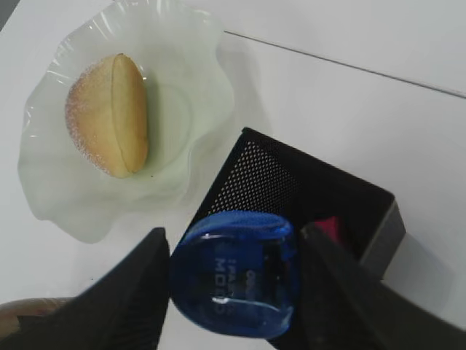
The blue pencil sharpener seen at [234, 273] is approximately 4.0 cm in width.
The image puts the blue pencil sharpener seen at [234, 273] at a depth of 10.7 cm.
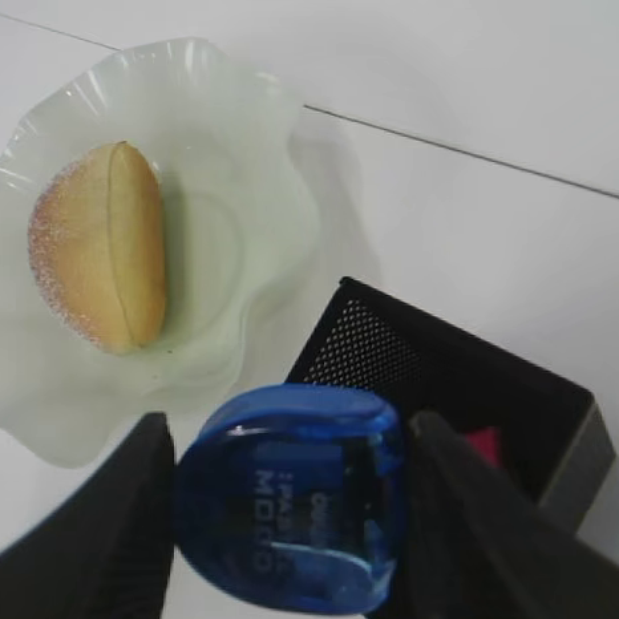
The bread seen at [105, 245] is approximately 6.5 cm in width.
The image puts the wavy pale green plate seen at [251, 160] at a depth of 34.0 cm.
